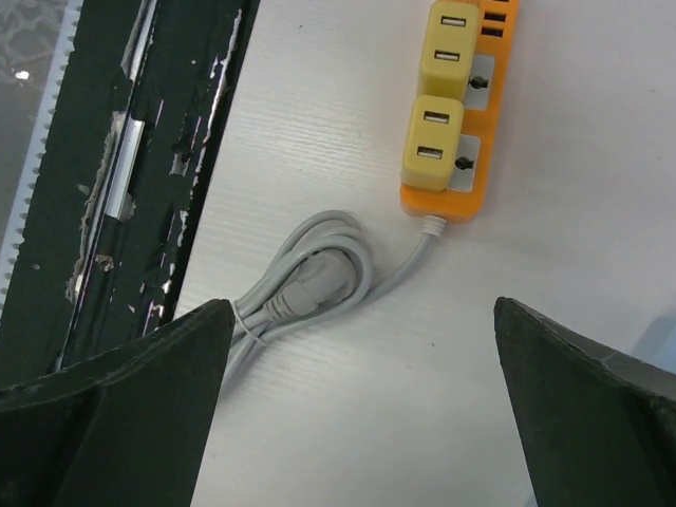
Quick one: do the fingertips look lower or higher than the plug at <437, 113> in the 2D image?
Lower.
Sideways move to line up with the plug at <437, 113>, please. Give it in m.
Right 0.037 metres.
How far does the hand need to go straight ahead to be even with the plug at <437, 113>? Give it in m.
0.115 metres.
